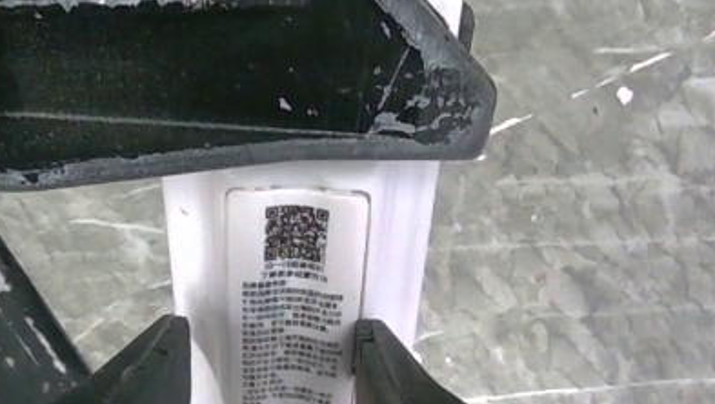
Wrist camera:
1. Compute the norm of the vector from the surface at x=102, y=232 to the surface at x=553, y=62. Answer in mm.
194 mm
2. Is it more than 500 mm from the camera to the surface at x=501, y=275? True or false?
false
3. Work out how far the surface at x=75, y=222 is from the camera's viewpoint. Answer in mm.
319 mm
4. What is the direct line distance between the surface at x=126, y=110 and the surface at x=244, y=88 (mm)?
17 mm
